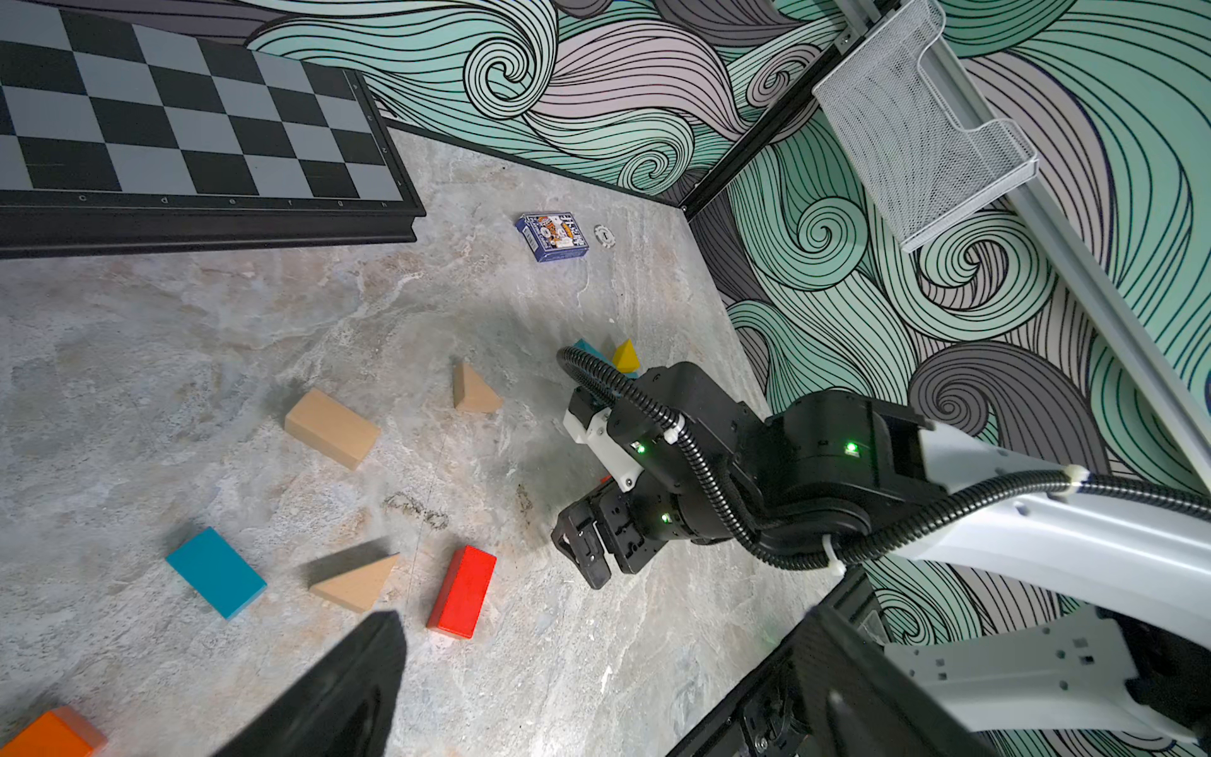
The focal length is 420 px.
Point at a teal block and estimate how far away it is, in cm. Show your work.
Location: (208, 563)
Opposite edges: (187, 541), (248, 604)
Size in pixels = sqrt((248 - 187)**2 + (604 - 541)**2) = 88 px
Actual size ~ 5.1 cm
Distance = focal length * actual size / size in pixels = 420 * 5.1 / 88 = 24.3 cm
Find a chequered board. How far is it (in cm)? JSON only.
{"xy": [149, 114], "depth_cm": 32.4}
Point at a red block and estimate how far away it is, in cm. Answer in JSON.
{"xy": [464, 587], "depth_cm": 33.3}
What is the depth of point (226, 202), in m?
0.33
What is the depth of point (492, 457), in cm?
41.8
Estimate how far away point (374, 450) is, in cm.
36.0
